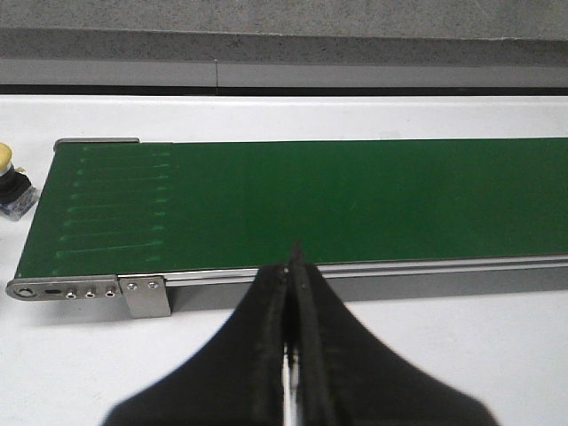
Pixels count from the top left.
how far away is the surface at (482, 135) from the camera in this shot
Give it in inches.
Roughly 23.6 in from the viewpoint.

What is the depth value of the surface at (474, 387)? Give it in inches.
The depth is 14.7 in.

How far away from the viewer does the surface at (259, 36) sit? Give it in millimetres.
534 mm from the camera.

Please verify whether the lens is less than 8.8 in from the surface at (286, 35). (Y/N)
N.

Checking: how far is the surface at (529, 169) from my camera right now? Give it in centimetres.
About 46.0 cm from the camera.

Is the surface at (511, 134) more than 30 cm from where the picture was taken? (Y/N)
Y.

